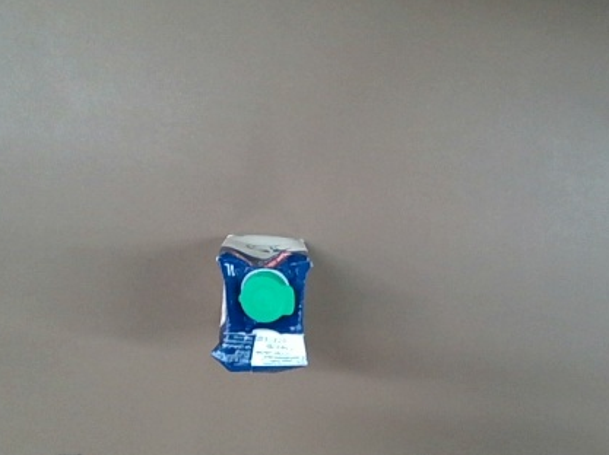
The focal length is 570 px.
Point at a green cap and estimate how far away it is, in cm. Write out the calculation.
Location: (266, 296)
Opposite edges: (254, 270), (276, 319)
Apparent size = sqrt((276 - 254)^2 + (319 - 270)^2) = 54 px
Actual size: about 3.4 cm
Distance = focal length * actual size / apparent size = 570 * 3.4 / 54 = 35.9 cm
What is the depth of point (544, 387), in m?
0.57
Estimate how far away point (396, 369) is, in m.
0.57
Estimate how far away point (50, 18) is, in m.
0.52
